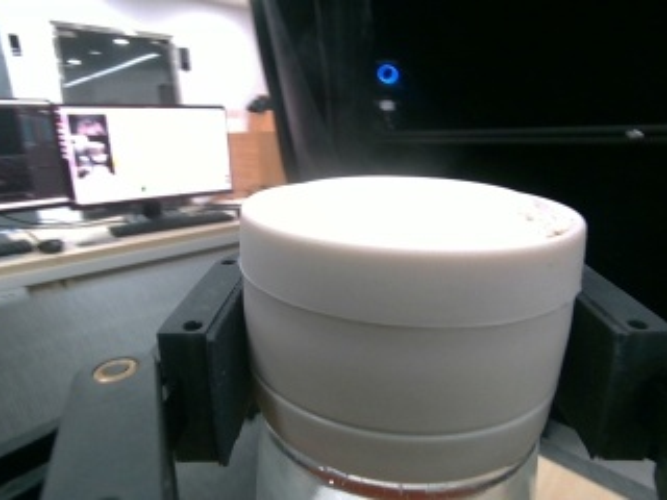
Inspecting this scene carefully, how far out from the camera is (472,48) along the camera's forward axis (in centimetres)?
126.9

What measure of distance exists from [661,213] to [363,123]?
0.943 m

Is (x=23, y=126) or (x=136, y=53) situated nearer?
(x=23, y=126)

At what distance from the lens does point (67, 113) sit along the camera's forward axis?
147.7 cm

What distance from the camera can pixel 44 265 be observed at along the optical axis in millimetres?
1234

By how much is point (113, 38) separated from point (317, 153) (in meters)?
2.114

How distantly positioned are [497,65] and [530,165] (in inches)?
11.69

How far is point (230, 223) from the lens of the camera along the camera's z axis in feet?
5.379

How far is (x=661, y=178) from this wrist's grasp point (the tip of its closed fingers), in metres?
1.025

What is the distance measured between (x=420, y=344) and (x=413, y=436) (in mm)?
15

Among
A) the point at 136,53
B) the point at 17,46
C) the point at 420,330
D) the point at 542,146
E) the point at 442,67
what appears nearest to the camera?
the point at 420,330

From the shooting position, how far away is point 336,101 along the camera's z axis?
1533mm

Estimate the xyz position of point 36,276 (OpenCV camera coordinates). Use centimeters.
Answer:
(-78.2, 6.9, 121.7)

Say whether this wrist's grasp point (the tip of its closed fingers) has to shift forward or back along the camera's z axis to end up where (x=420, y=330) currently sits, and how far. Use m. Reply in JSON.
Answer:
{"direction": "back", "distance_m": 0.053}

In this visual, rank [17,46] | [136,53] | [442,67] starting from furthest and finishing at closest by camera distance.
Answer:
1. [136,53]
2. [17,46]
3. [442,67]

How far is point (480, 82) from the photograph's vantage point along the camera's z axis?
1264mm

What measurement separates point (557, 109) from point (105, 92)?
2750 mm

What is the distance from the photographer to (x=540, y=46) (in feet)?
3.598

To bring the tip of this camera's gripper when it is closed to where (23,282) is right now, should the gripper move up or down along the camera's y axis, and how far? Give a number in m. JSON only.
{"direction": "down", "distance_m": 0.077}

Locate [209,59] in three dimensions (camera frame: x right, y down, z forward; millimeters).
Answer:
(-900, -1389, 3330)

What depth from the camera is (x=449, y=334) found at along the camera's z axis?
6.1cm

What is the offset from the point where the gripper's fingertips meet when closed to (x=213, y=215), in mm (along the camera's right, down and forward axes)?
(-465, -137, 1622)

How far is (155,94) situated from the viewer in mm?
3085

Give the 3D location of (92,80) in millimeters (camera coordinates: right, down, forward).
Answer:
(-1481, -1046, 2834)

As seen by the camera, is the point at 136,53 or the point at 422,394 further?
the point at 136,53

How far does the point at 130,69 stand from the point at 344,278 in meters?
3.403

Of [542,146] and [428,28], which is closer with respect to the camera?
[542,146]
